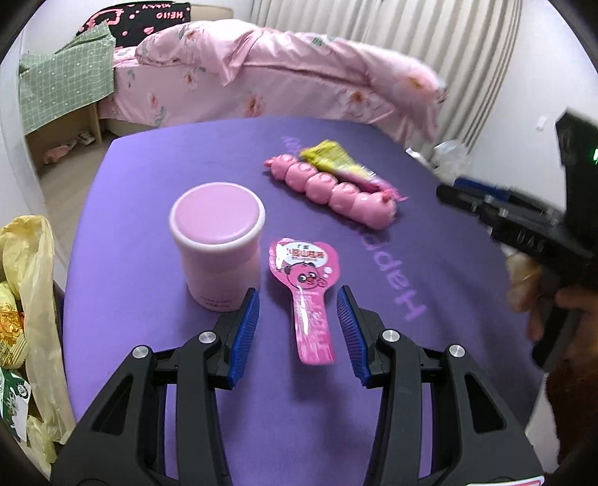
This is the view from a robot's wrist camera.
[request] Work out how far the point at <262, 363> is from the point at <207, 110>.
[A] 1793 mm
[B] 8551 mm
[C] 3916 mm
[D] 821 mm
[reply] D
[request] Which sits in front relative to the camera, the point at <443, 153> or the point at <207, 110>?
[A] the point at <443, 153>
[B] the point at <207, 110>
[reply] B
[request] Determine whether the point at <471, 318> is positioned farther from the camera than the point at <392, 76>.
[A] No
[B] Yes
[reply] A
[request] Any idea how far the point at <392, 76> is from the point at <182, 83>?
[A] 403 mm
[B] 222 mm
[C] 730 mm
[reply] C
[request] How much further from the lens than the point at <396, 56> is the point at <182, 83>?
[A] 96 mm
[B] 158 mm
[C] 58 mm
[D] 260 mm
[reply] D
